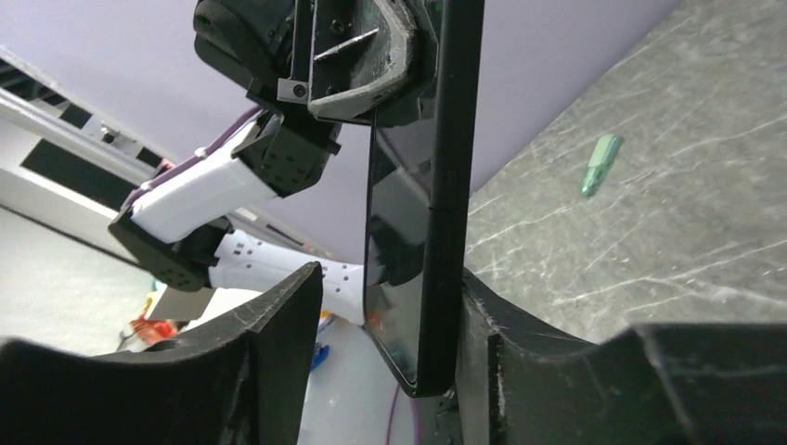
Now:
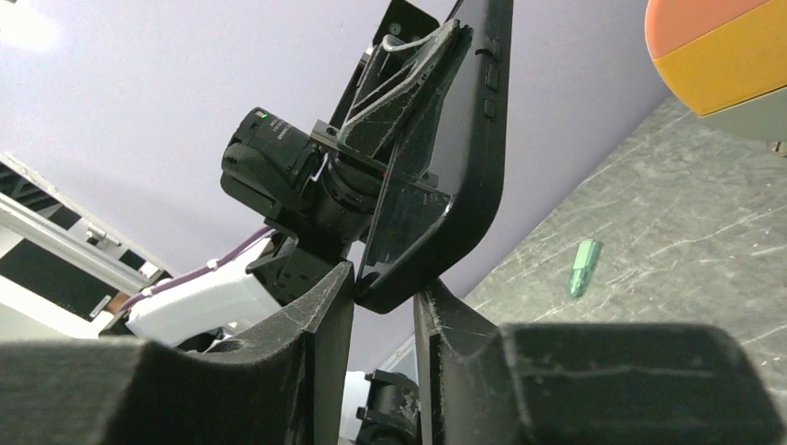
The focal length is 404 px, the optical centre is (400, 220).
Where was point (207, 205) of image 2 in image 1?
[212, 98]
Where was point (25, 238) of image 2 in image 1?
[43, 138]
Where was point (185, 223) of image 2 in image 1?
[192, 119]
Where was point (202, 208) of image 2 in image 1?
[207, 102]
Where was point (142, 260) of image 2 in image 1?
[159, 158]
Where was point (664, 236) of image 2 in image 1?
[692, 133]
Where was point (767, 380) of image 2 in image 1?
[764, 289]
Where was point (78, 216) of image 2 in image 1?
[88, 114]
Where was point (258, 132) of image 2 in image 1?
moved
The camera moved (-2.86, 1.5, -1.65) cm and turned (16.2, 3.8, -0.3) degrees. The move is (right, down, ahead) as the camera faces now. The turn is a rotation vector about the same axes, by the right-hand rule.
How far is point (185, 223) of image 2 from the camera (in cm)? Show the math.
Match in image 1: (192, 119)
Lens distortion: small
Corrected for the turn = (192, 119) rotated by (-16.2, -3.8, 0.3) degrees = (164, 233)
Disparity in x = 164 - 185 = -21 px
Pixels from centre = 164 - 400 = -236 px
Depth = (focal length * move right - pixels from centre * move ahead) / disparity = (404 * (-2.86) - (-236) * (-1.65)) / (-21) = (-1155.44 - 389.4) / (-21) = -1544.84 / (-21) = 73.6 cm
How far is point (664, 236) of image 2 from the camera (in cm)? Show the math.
Match in image 1: (692, 133)
Lens distortion: small
Corrected for the turn = (692, 133) rotated by (-16.2, -3.8, 0.3) degrees = (648, 251)
Disparity in x = 648 - 664 = -16 px
Pixels from centre = 648 - 400 = 248 px
Depth = (focal length * move right - pixels from centre * move ahead) / disparity = (404 * (-2.86) - 248 * (-1.65)) / (-16) = (-1155.44 - (-409.2)) / (-16) = -746.24 / (-16) = 46.6 cm
